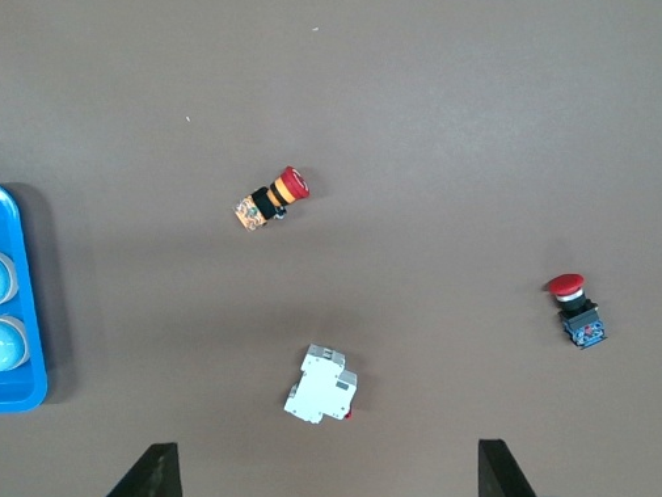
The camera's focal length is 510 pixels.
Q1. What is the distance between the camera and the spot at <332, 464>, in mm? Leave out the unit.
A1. 612

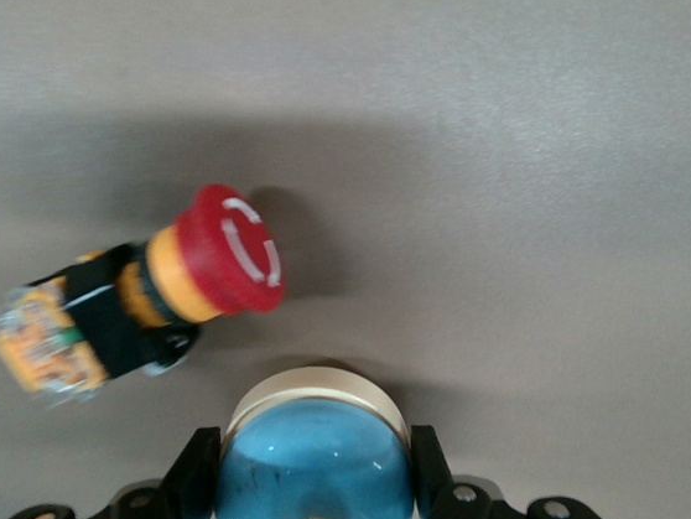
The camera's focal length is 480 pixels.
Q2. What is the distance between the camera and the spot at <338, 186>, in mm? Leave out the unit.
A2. 150

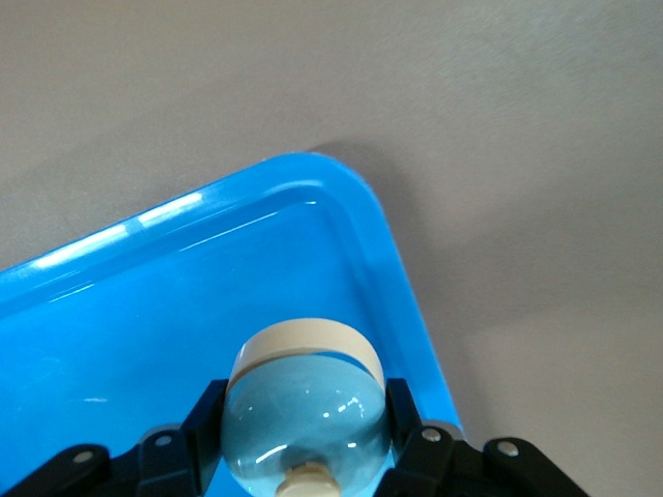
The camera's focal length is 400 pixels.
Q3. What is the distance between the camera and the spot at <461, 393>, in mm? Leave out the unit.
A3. 226

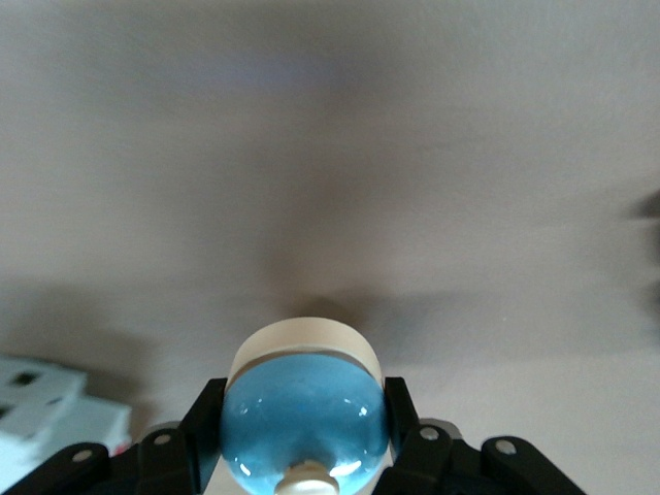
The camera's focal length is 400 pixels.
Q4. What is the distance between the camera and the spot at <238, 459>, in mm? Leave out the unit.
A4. 117

